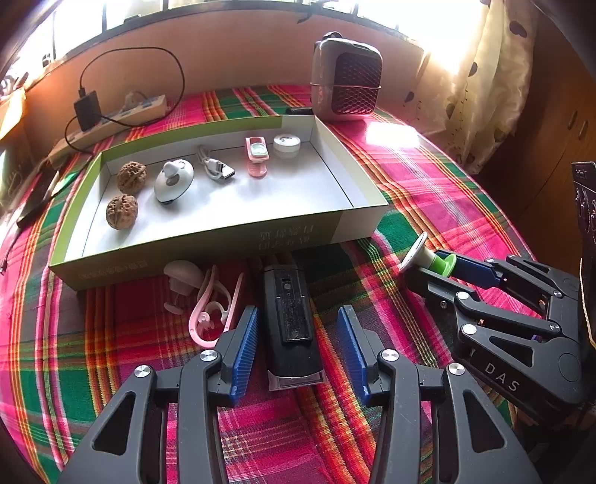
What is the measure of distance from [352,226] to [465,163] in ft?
2.438

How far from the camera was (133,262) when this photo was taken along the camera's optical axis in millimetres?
112

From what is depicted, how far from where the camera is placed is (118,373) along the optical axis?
0.092 m

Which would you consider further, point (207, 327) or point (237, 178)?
point (237, 178)

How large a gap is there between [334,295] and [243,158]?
0.161 m

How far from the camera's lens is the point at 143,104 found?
0.895ft

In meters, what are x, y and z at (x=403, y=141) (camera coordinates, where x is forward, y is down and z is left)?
(0.305, -0.177, -0.168)

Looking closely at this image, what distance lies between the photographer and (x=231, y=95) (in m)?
0.358

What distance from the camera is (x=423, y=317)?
0.138 m

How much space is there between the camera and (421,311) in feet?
0.460

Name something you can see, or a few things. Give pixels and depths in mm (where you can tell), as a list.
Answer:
- table [428,179]: 244 mm
- pink earhook [213,316]

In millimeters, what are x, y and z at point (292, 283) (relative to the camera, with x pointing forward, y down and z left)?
(122, 16, 3)

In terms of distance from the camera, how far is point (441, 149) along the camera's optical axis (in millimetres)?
585

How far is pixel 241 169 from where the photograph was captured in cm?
20.1

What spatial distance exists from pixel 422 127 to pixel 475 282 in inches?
25.72

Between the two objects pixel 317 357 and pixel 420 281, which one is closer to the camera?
pixel 317 357

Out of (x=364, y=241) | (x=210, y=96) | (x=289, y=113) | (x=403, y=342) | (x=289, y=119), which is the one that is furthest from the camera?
(x=210, y=96)

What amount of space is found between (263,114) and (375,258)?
276mm
